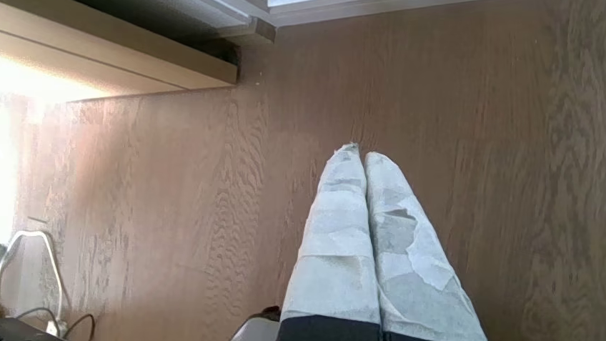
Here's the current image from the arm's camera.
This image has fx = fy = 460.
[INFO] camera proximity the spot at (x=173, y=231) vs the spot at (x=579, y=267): The spot at (x=579, y=267).
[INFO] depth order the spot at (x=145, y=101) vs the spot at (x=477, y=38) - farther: The spot at (x=145, y=101).
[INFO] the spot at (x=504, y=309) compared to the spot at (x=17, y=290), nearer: The spot at (x=504, y=309).
